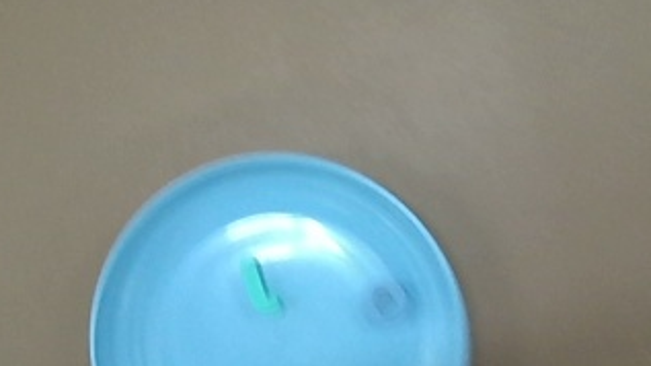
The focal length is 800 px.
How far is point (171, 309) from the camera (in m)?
0.430
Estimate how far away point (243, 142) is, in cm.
43.0
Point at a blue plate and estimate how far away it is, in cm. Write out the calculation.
Location: (282, 340)
Opposite edges: (91, 346), (469, 346)
Size in pixels = 469 − 91 = 378 px
Actual size ≈ 19.7 cm
Depth = focal length × actual size / size in pixels = 800 × 19.7 / 378 = 41.7 cm
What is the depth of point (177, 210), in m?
0.419
